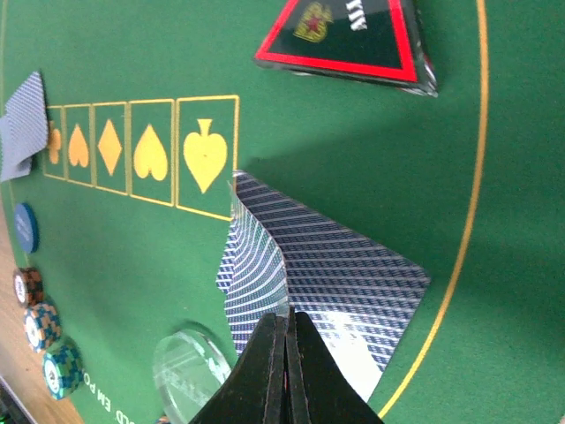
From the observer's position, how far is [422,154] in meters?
0.106

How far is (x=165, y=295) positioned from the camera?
19.8 centimetres

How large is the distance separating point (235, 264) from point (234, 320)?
25 mm

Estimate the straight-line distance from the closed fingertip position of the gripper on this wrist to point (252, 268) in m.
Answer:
0.045

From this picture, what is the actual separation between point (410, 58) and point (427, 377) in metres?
0.099

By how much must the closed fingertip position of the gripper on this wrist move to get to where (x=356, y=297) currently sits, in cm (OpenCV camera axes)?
(2.4, -0.4, 2.3)

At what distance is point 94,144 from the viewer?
230mm

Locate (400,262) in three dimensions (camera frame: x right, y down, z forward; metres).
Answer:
(0.038, 0.016, 0.112)

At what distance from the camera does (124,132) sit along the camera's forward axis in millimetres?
206

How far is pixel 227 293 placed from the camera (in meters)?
0.164

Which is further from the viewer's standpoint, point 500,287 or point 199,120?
point 199,120

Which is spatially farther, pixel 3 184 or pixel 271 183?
pixel 3 184

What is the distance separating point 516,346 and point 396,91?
3.24 inches

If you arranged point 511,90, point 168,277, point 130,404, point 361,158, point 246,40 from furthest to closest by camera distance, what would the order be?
point 130,404 > point 168,277 > point 246,40 > point 361,158 > point 511,90

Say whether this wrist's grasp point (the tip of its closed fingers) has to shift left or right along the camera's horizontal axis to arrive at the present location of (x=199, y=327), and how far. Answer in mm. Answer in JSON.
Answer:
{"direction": "left", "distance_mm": 46}

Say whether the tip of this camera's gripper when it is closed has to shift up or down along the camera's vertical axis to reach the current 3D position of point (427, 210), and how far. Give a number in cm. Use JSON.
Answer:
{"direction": "up", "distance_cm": 3.4}

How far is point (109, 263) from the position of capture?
236 mm

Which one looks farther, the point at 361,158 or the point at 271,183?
the point at 271,183

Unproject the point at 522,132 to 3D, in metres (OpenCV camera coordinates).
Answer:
(0.063, -0.021, 0.090)

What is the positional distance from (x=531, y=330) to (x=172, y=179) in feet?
0.533

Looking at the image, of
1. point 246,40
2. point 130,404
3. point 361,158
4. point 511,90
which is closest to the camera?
point 511,90

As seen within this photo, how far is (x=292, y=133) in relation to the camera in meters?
0.134

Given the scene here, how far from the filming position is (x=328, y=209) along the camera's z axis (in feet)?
0.419

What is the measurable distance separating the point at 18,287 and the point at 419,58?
38.7cm

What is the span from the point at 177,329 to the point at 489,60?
0.190 meters

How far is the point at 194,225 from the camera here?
0.176 meters

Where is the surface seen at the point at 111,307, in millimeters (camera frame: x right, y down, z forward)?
(-121, 67, 242)
